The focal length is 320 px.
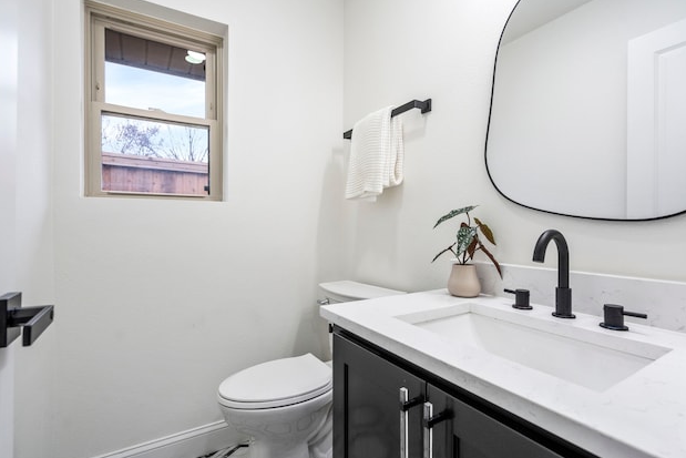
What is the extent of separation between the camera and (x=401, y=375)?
68cm

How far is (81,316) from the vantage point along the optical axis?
4.33 feet

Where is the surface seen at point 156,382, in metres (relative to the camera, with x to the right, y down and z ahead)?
(-0.84, 0.69, 1.45)

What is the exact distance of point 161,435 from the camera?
145 cm

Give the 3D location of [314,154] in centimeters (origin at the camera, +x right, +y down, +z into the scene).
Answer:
(-17, -43, 189)

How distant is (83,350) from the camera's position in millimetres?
1323

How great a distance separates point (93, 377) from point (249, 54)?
1.64 meters

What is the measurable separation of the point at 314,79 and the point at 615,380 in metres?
1.85

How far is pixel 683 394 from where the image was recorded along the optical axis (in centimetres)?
43

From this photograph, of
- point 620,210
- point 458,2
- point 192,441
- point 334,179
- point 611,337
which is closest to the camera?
point 611,337

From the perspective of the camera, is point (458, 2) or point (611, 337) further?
point (458, 2)

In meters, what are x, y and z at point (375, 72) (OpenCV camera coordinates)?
(0.17, -0.82, 1.71)

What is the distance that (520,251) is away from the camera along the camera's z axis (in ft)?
3.45

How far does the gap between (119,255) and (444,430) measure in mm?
1424

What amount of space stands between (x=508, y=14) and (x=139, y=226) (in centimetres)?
166

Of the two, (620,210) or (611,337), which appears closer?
(611,337)

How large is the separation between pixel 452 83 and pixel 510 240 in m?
0.65

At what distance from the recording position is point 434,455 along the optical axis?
1.94 feet

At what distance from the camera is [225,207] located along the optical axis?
1.61 metres

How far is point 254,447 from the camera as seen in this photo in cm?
126

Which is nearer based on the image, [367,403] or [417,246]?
[367,403]

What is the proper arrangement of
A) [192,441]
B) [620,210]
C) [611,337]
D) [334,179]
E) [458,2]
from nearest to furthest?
[611,337]
[620,210]
[458,2]
[192,441]
[334,179]

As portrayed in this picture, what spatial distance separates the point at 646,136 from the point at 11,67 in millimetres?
1337
